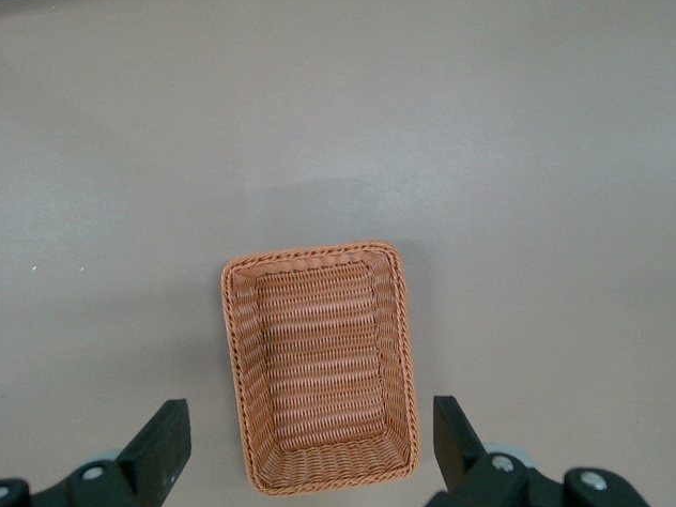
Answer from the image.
* **camera depth of the surface at column 489, row 441:** 63.9 cm
* **the surface at column 442, row 163 depth:** 60.6 cm
* **the surface at column 370, row 306 z-depth:** 61.4 cm
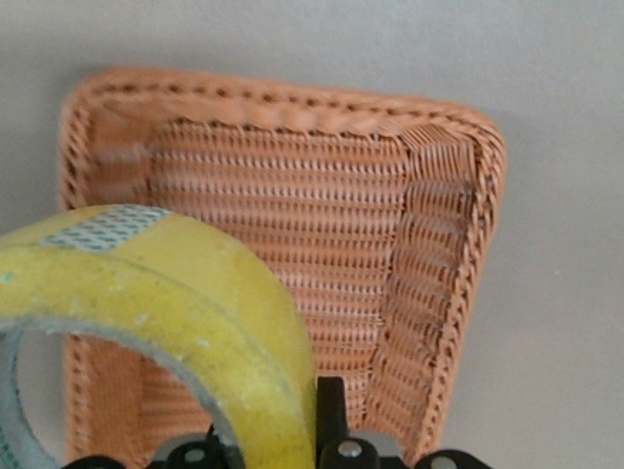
* **camera depth of the surface at column 180, row 428:** 41.1 cm
* **the surface at column 81, row 387 depth:** 33.3 cm
* **the surface at column 371, row 74 z-depth:** 34.1 cm
